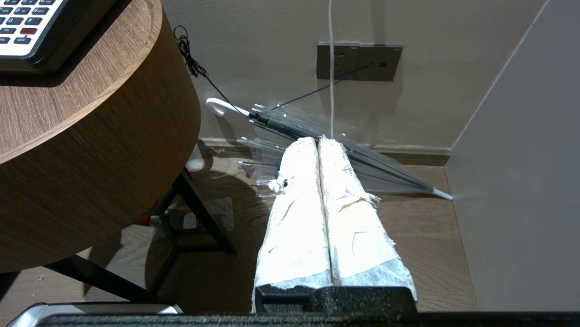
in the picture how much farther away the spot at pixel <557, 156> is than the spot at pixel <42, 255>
0.143 m.
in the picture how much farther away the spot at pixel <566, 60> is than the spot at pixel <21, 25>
0.173 m.
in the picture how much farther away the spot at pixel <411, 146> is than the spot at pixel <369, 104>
0.129 m.
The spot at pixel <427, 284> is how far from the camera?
0.720 m.
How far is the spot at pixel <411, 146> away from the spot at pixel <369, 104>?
0.228 m.
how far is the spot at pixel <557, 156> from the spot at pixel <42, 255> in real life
0.722 m.
